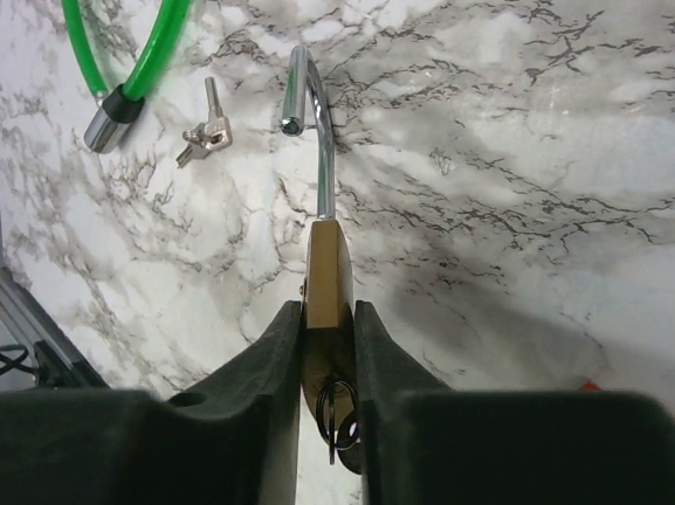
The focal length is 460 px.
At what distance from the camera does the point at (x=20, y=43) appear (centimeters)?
The point at (x=20, y=43) sits 46.8 centimeters from the camera.

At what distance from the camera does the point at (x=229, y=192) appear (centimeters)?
The point at (x=229, y=192) sits 26.5 centimeters from the camera.

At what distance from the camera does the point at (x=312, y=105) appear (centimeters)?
The point at (x=312, y=105) sits 20.4 centimeters from the camera.

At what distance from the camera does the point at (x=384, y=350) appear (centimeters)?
The point at (x=384, y=350) sits 10.0 centimeters from the camera.

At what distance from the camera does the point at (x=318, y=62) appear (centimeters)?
The point at (x=318, y=62) sits 20.7 centimeters from the camera.

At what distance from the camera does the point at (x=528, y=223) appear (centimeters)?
The point at (x=528, y=223) sits 15.4 centimeters from the camera.

